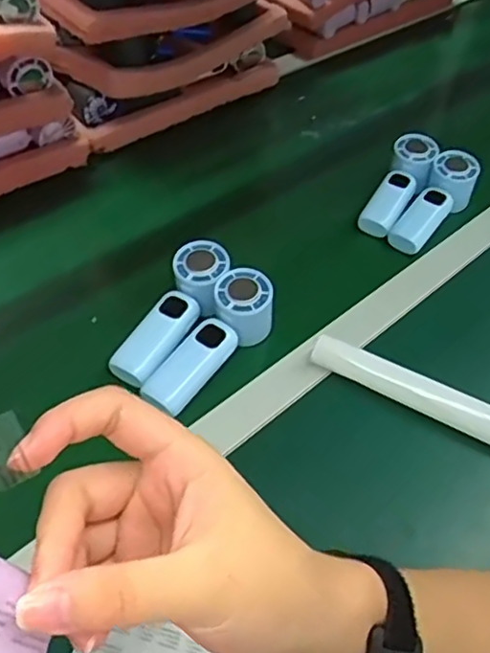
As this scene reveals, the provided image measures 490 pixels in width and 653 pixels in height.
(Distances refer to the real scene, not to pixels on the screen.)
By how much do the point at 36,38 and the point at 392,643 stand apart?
645mm

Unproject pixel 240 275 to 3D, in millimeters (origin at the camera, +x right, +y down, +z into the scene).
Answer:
(-4, -47, 593)

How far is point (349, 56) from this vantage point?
41.35 inches

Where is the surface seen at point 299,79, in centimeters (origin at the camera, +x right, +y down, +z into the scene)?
(8.6, -39.0, 100.4)

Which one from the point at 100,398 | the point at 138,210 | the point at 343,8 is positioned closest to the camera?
the point at 100,398

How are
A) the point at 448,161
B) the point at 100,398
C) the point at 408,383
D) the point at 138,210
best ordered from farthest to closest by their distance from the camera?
the point at 138,210 → the point at 448,161 → the point at 408,383 → the point at 100,398

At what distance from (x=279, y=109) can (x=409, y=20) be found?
31.8 cm

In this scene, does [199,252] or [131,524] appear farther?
[199,252]

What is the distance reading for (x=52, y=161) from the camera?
75.4 cm

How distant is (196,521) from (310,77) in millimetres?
921

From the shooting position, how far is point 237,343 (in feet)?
1.94

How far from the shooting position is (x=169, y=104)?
0.84 metres

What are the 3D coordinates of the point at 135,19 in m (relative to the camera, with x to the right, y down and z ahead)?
(-0.130, -0.363, 0.750)

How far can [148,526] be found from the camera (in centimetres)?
25.3

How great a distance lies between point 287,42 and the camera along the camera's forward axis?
102.3 cm

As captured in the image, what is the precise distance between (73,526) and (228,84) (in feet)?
2.56

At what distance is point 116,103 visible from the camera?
0.79m

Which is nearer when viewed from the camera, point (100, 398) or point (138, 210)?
point (100, 398)

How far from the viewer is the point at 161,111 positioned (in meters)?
0.84

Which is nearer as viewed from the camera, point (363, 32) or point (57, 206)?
point (57, 206)

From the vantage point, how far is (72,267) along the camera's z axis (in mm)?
673

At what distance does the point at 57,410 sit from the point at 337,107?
41.80 inches

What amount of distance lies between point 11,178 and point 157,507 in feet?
1.93
